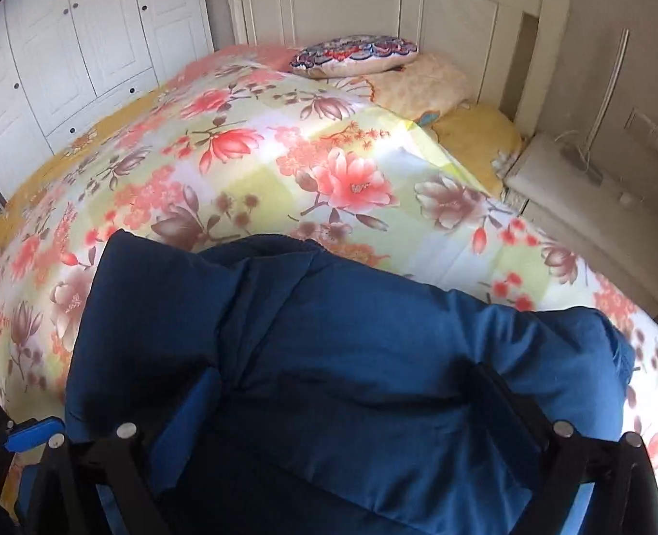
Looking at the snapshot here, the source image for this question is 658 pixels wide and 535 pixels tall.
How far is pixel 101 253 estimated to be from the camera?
0.21m

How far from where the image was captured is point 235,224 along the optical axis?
0.25 meters

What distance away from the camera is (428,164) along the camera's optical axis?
0.31 meters

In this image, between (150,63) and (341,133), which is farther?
(150,63)

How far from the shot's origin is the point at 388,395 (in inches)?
4.23

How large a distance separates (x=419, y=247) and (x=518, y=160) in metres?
0.56

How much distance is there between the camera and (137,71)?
1.29 m

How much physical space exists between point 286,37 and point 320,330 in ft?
4.96

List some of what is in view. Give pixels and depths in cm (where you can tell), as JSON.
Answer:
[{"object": "jacket", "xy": [346, 344], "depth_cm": 11.6}, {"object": "white headboard", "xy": [442, 10]}, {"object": "patterned pillow", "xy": [356, 53], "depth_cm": 62.8}, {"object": "white nightstand", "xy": [582, 207], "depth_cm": 48.2}]

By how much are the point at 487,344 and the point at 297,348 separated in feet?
0.27

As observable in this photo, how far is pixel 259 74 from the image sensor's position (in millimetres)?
360

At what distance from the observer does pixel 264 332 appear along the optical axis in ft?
0.39

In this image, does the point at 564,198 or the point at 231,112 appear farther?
the point at 564,198

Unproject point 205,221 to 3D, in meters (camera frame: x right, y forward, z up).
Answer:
(-0.108, 0.244, 0.041)

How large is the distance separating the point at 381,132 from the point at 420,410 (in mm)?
300

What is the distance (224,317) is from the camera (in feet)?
0.40

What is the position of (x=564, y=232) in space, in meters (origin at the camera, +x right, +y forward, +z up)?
(0.506, 0.498, 0.085)

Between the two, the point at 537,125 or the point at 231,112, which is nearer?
the point at 231,112
